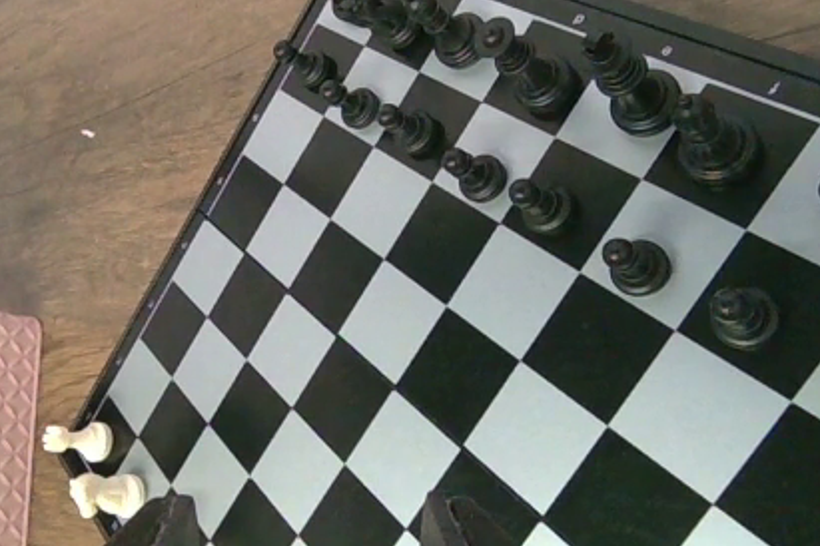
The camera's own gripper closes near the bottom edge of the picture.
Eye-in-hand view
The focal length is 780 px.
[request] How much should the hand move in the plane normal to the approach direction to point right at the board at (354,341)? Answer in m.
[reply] 0.017 m to the right, 0.070 m down
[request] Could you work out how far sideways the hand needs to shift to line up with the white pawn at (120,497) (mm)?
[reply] 76 mm to the left
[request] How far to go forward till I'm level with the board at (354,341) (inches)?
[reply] 6.5 in
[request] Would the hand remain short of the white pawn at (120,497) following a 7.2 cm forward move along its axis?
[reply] yes
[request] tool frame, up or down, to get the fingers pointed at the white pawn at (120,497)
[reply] down
